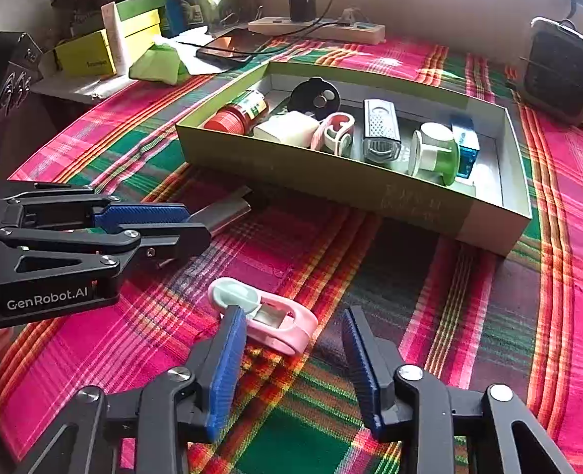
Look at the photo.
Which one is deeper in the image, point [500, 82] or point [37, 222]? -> point [500, 82]
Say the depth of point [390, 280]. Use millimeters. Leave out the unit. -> 155
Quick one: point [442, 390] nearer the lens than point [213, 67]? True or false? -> true
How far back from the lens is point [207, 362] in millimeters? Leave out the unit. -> 81
